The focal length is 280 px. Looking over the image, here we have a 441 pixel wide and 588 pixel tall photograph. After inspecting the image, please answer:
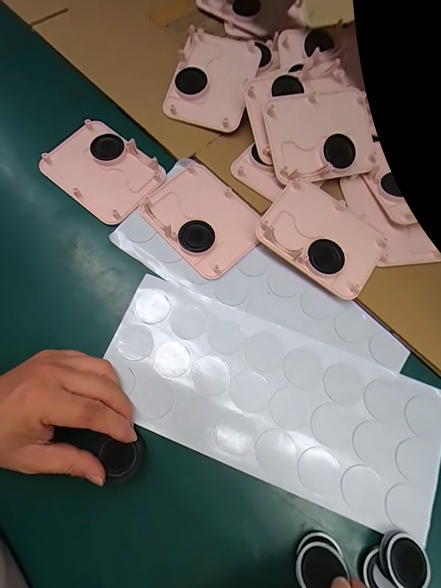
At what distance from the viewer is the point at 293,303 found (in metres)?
0.306

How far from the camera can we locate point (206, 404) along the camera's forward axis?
263mm

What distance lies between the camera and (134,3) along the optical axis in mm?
515

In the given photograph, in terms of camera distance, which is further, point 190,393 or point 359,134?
point 359,134

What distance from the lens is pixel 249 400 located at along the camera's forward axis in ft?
0.875

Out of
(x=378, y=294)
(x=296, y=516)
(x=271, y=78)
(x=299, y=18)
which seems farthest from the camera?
(x=299, y=18)

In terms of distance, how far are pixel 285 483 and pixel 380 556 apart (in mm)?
92

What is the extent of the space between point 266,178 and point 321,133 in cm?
7.7

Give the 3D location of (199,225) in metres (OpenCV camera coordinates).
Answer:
(-0.024, -0.072, 0.318)

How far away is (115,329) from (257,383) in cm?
15.2

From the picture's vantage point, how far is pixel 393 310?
0.307m

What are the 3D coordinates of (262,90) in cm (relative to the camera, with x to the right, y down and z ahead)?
(4.4, -22.3, 34.2)

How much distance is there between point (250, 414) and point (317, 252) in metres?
0.175

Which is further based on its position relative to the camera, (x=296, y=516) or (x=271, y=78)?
(x=271, y=78)

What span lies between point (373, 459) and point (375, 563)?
0.266 feet

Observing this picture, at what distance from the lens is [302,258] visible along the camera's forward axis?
0.295 meters

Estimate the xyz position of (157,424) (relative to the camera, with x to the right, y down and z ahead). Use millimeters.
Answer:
(-60, 124, 254)

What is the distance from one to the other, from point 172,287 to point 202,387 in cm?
10.7

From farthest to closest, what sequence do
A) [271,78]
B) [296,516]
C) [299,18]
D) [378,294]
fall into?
[299,18] → [271,78] → [378,294] → [296,516]

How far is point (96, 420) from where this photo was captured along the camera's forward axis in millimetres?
203

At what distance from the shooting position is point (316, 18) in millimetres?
505

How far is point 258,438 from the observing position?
0.839 ft

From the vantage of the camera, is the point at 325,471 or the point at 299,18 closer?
the point at 325,471
